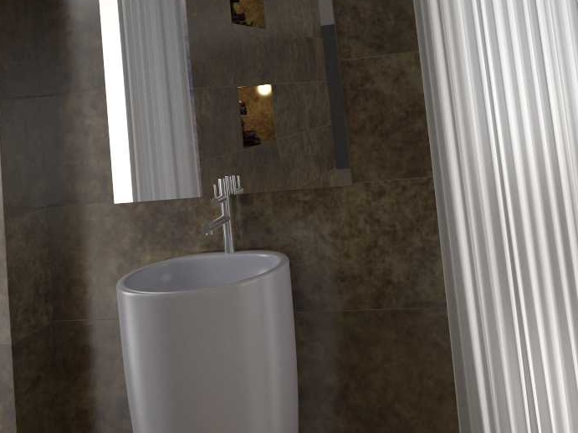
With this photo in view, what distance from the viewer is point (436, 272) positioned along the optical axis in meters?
2.12

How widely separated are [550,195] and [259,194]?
0.84m

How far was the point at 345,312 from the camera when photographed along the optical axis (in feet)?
7.29

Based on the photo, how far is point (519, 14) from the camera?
1.88m

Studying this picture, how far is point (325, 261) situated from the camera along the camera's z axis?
7.26 ft

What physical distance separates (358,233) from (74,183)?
934 mm

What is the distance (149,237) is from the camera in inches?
93.3

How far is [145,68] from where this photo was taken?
2266mm

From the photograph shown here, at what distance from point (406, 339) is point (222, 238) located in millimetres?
611

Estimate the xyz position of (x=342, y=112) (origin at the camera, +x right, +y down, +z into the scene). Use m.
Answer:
(0.15, -0.29, 2.11)

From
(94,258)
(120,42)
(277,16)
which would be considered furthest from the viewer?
(94,258)

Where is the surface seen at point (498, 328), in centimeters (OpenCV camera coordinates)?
(57, 29, 209)

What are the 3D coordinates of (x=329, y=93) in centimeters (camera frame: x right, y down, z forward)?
(12, -35, 211)

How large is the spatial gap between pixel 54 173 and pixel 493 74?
1425 millimetres

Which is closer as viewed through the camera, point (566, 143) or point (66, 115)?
point (566, 143)

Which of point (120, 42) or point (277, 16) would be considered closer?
point (277, 16)

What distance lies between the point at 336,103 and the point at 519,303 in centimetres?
73

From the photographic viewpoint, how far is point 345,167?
7.01 ft

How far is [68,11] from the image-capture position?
2323 millimetres

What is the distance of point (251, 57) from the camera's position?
7.08 feet

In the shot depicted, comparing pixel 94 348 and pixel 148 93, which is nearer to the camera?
pixel 148 93

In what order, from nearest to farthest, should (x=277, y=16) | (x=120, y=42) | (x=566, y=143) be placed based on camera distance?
(x=566, y=143) → (x=277, y=16) → (x=120, y=42)

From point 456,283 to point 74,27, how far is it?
142 centimetres
